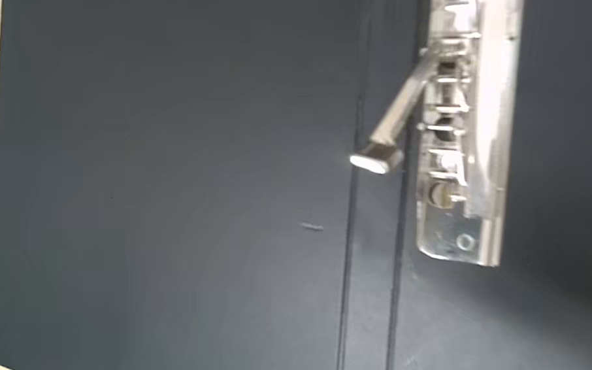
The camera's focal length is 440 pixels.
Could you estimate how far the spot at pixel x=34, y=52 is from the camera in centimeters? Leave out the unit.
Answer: 27.2
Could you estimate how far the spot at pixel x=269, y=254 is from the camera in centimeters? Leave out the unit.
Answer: 19.4
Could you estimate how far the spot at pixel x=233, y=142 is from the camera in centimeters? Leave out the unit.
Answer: 20.1
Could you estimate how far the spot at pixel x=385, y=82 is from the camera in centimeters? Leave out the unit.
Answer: 16.5
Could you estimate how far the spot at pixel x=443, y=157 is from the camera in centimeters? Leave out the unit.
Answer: 15.6
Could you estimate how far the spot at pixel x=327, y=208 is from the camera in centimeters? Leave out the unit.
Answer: 18.0
